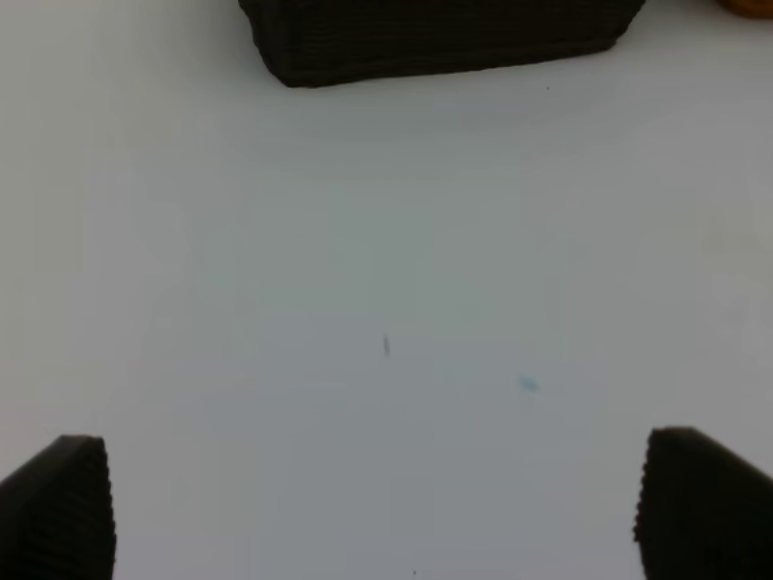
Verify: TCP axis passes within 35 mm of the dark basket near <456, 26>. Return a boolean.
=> False
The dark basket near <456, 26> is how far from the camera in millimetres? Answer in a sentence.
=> The dark basket near <456, 26> is at a depth of 511 mm.
